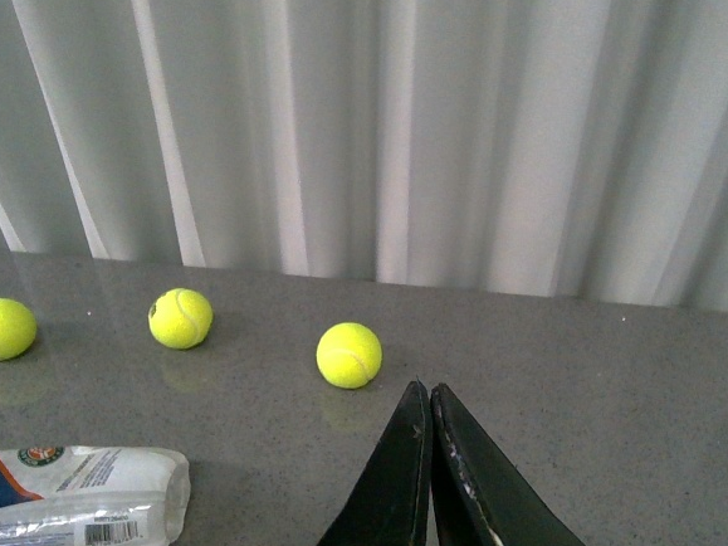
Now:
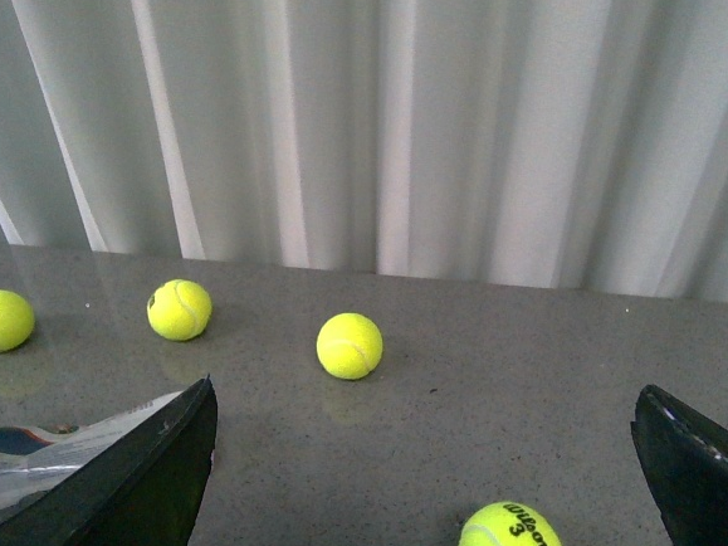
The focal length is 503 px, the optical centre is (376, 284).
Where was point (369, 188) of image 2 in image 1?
[368, 196]
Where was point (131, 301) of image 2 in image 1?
[132, 309]
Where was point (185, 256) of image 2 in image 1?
[186, 263]
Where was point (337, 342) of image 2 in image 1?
[337, 352]
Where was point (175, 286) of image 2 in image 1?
[176, 295]
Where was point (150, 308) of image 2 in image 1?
[151, 317]
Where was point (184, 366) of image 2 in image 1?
[185, 375]
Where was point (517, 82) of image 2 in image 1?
[515, 93]
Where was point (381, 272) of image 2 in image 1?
[380, 280]
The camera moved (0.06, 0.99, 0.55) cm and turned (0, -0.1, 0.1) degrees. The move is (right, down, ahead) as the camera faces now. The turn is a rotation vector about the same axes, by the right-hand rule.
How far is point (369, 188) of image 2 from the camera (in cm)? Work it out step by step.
Same point in image 1: (368, 196)
Lens distortion: small
With the camera's turn undone = (368, 196) rotated by (0, 0.1, -0.1) degrees = (369, 196)
Disparity in y = 196 - 188 = 8 px, too small to triangulate
Depth ≈ 67.1 cm
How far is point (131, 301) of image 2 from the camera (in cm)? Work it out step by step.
Same point in image 1: (132, 309)
Lens distortion: small
With the camera's turn undone = (132, 309) rotated by (0, 0.1, -0.1) degrees = (133, 309)
Disparity in y = 309 - 301 = 8 px, too small to triangulate
Depth ≈ 63.8 cm
